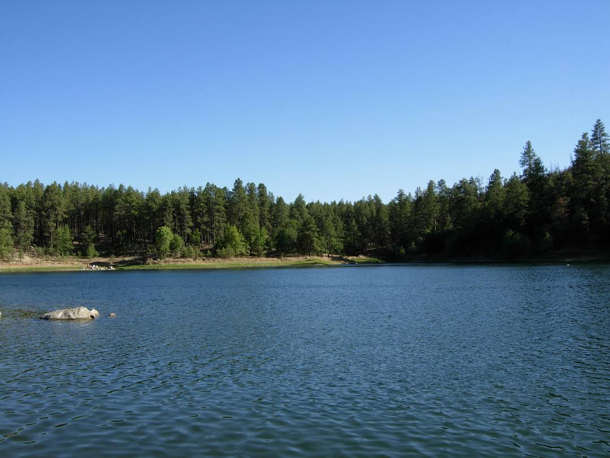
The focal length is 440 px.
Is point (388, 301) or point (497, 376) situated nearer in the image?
point (497, 376)

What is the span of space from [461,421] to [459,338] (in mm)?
14547

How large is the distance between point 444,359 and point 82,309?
108ft

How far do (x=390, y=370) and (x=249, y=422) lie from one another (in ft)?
29.2

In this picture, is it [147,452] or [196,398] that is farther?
[196,398]

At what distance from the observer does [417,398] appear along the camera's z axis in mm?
17547

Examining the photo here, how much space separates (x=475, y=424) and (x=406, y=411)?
2.43m

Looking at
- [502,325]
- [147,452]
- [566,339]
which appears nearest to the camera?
[147,452]

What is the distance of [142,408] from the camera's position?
1684 cm

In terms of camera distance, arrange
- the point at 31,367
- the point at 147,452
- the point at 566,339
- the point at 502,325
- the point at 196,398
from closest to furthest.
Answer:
the point at 147,452 → the point at 196,398 → the point at 31,367 → the point at 566,339 → the point at 502,325

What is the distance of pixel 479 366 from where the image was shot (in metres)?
22.0

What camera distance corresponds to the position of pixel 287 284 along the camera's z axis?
7938 cm

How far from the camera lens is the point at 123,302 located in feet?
175

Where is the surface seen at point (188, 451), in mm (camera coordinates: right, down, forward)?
(-3453, 6581, 12961)

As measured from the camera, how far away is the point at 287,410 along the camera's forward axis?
647 inches

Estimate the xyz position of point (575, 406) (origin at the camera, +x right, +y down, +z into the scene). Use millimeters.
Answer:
(10197, 6681, 16516)

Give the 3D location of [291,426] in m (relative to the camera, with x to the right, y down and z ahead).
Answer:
(-0.45, 6.70, 14.87)

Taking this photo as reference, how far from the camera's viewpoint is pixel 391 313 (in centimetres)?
4072

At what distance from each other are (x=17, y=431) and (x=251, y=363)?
11.2 meters

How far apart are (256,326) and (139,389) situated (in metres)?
16.4

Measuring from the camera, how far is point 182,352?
26.2 metres

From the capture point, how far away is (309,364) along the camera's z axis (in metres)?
23.1
